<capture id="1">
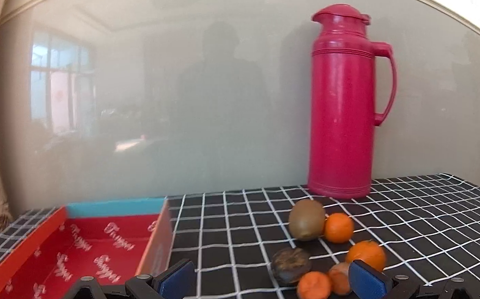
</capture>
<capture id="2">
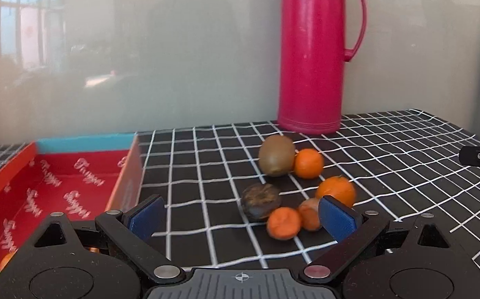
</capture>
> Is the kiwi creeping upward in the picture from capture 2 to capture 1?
No
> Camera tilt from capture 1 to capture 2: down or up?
Down
